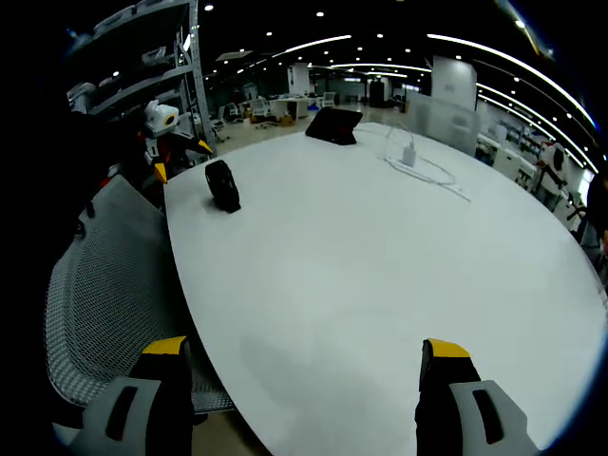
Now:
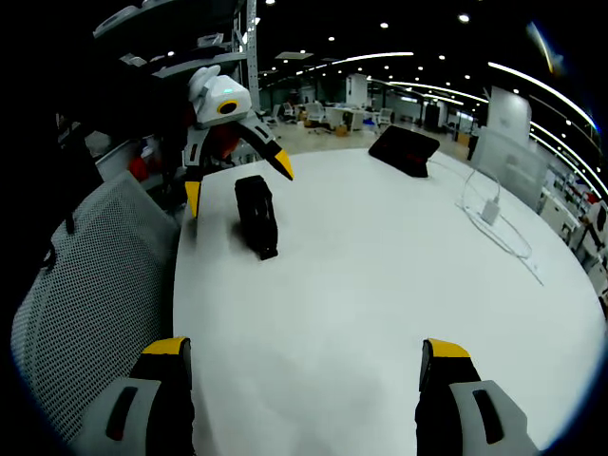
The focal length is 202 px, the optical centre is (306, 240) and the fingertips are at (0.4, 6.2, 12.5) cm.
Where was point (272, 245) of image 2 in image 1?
[236, 202]
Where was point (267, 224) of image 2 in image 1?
[231, 191]
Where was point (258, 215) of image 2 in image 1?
[225, 182]
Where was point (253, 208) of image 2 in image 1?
[220, 178]
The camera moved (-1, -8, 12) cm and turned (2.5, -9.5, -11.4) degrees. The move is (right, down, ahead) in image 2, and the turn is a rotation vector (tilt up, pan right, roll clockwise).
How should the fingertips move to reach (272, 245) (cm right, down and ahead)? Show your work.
Match in image 1: (236, 202)
Lens distortion: too large to triangulate
Depth by eye ≈ 25.8 cm
Right of the camera = (x − centre x) × depth / focal length = (272 − 306) × 25.8 / 202 = -4.3 cm
Down from the camera = (y − centre y) × depth / focal length = (245 − 240) × 25.8 / 202 = 0.6 cm
From the fingertips = (right, down, depth) − fingertips = (-4.3, 0.6, 25.8) − (0.4, 6.2, 12.5) = (-4.7, -5.6, 13.3) cm
If I closed now, would that point be between the fingertips? no
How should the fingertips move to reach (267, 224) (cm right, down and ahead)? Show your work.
Match in image 1: (231, 191)
Lens distortion: too large to triangulate
Depth by eye ≈ 25.0 cm
Right of the camera = (x − centre x) × depth / focal length = (267 − 306) × 25.0 / 202 = -4.8 cm
Down from the camera = (y − centre y) × depth / focal length = (224 − 240) × 25.0 / 202 = -2.0 cm
From the fingertips = (right, down, depth) − fingertips = (-4.8, -2.0, 25.0) − (0.4, 6.2, 12.5) = (-5.2, -8.2, 12.5) cm
If I closed now, would that point be between the fingertips? no
